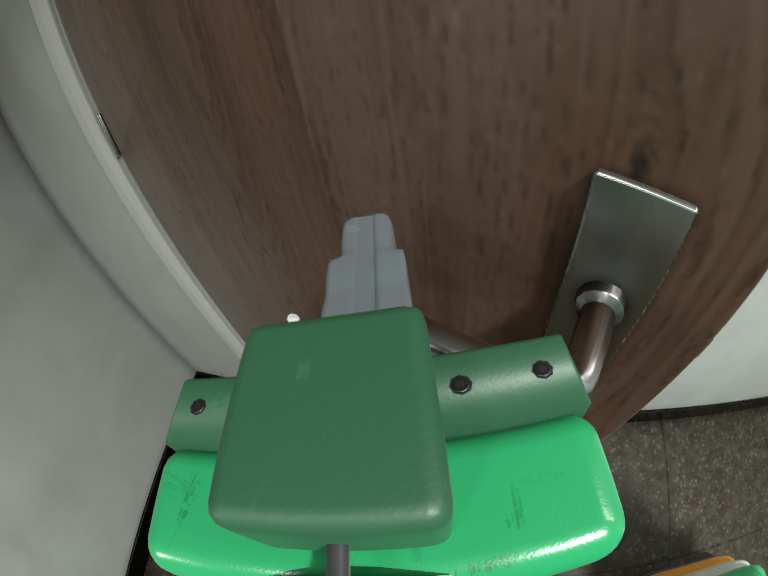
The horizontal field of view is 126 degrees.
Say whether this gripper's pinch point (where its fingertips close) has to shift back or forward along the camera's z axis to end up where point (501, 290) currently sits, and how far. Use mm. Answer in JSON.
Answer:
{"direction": "forward", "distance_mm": 23}

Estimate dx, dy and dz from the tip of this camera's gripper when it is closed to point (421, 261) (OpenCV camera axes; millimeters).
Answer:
(28, 5, 47)

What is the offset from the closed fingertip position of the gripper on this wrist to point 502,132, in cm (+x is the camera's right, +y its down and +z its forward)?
(5.0, -3.8, -3.9)

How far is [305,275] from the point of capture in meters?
0.322

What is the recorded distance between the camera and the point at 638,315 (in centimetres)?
12.5

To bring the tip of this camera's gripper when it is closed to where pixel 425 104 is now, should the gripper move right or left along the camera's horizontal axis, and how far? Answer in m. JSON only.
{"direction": "right", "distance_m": 0.022}

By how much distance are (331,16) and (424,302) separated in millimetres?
178

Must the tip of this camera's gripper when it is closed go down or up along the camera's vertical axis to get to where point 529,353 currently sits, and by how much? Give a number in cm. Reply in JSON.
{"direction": "down", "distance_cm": 3.5}

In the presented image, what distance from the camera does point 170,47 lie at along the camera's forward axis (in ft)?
0.619

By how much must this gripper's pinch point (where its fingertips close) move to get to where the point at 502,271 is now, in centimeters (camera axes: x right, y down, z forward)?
(6.5, 1.3, 1.3)

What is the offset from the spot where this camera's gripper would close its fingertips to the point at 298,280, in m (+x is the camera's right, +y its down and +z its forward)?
(-0.080, 0.013, 0.185)

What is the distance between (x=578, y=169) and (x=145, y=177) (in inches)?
23.66

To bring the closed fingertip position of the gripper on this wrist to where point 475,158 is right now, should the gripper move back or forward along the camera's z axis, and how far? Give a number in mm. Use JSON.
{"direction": "back", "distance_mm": 23}

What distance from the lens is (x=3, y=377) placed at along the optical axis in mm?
464

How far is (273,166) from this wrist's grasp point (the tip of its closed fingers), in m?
0.117

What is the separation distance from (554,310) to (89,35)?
0.579 metres

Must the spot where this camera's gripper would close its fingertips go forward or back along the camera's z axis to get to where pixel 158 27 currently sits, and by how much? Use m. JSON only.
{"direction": "forward", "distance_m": 0.021}

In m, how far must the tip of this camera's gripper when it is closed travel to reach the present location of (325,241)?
0.106

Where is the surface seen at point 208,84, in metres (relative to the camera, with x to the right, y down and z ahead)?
(-0.125, -0.145, 0.198)

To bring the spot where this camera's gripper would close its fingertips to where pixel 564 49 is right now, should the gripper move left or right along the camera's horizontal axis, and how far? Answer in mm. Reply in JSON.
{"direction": "right", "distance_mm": 62}
